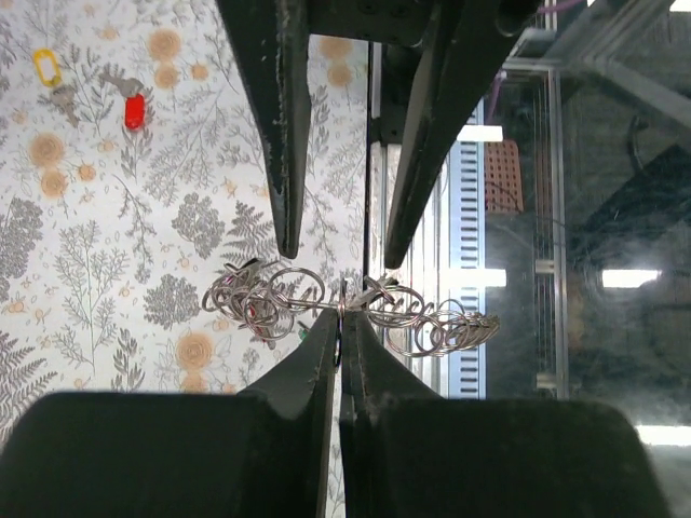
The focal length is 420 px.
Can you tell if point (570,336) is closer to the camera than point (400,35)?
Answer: No.
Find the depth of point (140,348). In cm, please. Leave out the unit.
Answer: 45.2
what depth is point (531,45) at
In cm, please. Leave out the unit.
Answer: 50.0
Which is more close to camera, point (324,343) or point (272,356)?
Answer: point (324,343)
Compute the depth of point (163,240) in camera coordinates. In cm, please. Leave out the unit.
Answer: 46.5
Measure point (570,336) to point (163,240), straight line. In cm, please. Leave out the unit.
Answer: 46.2
